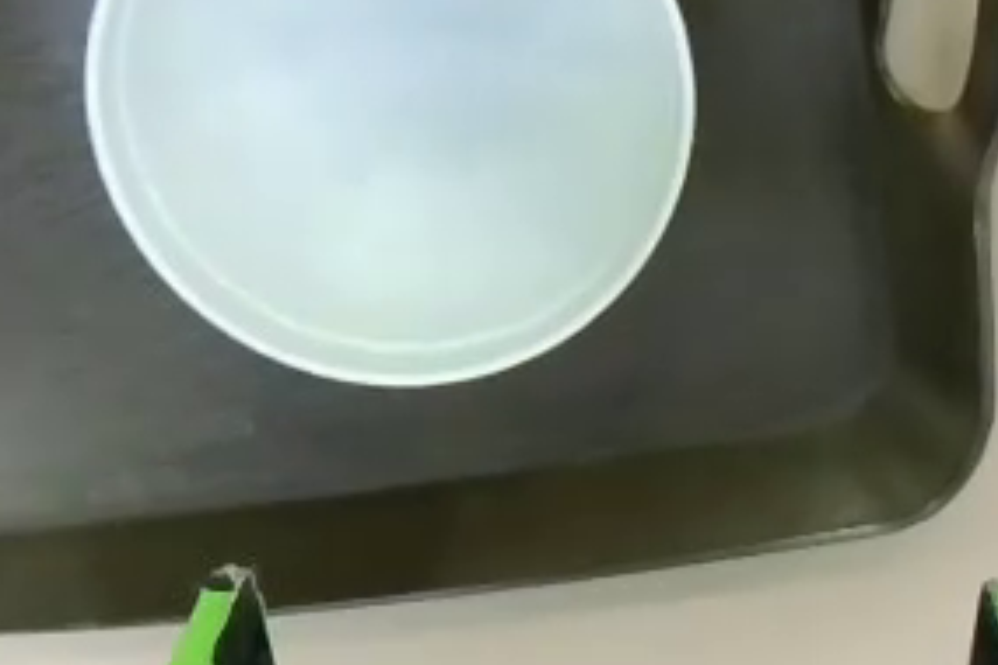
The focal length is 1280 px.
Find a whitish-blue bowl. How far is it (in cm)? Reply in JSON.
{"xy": [390, 89], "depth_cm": 27.4}
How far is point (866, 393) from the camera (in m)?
0.315
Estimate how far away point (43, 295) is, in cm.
30.7
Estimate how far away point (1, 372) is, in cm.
31.7
